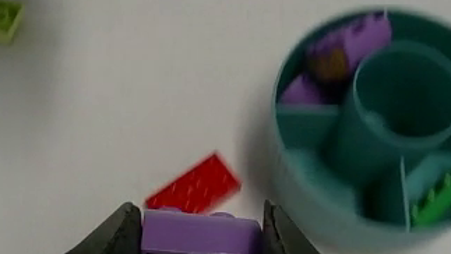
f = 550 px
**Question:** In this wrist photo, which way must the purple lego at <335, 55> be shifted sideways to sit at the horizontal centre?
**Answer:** left

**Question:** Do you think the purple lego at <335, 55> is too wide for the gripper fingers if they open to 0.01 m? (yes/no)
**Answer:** yes

